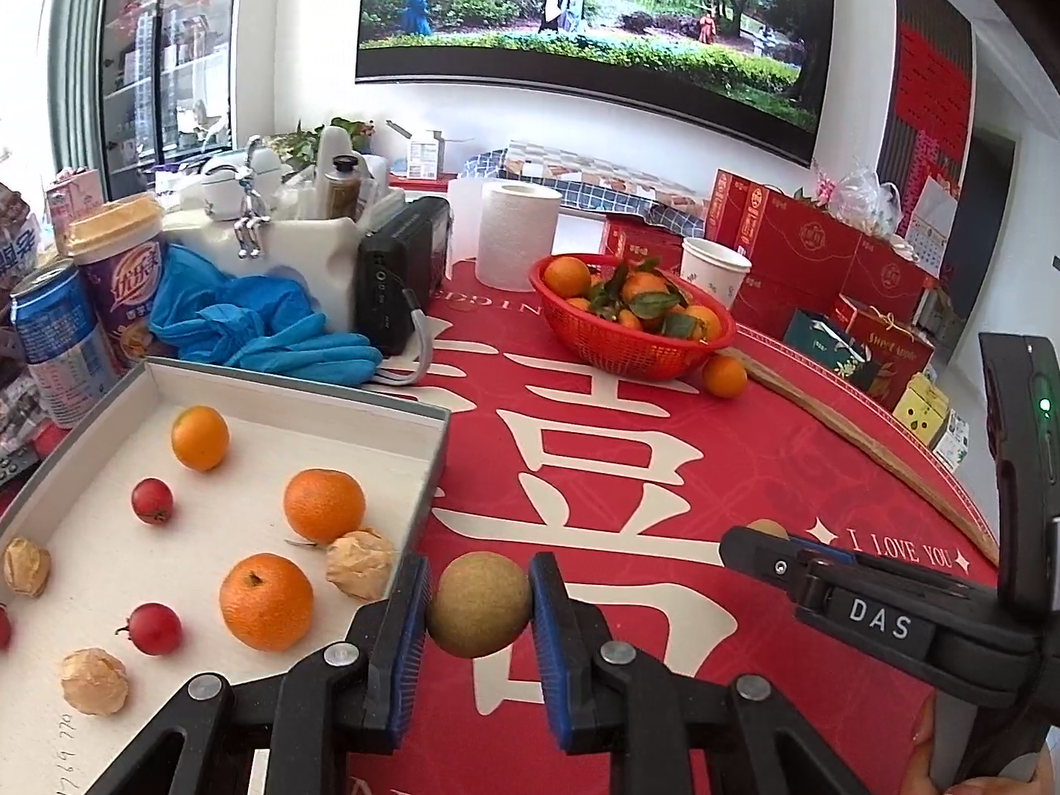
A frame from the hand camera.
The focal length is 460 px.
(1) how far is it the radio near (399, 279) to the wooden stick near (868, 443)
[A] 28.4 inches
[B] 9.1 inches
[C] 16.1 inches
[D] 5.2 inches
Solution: [C] 16.1 inches
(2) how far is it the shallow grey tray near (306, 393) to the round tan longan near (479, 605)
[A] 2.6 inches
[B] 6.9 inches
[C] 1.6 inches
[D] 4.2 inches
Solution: [B] 6.9 inches
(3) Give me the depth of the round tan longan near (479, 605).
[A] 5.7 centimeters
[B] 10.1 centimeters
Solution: [B] 10.1 centimeters
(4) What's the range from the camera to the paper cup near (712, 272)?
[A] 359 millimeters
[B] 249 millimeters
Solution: [A] 359 millimeters
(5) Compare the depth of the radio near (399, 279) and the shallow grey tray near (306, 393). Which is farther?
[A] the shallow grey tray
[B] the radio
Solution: [B] the radio
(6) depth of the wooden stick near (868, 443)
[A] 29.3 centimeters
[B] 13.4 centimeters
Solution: [A] 29.3 centimeters
